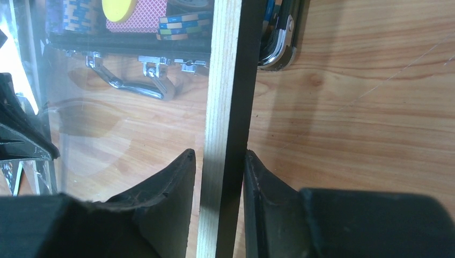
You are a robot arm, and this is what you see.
From the wrist camera view, how far is the yellow disc seen at (114,12) from the fingertips? Reply in plain English.

The yellow disc seen at (114,12) is located 17cm from the end effector's fingertips.

